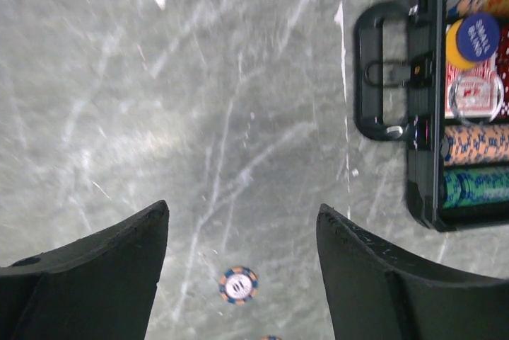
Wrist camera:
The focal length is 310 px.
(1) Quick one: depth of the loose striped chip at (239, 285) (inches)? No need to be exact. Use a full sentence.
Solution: The estimated depth of the loose striped chip at (239, 285) from the camera is 13 in.
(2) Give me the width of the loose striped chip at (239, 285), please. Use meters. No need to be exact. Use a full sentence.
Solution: Width-wise, the loose striped chip at (239, 285) comes in at 0.04 m.
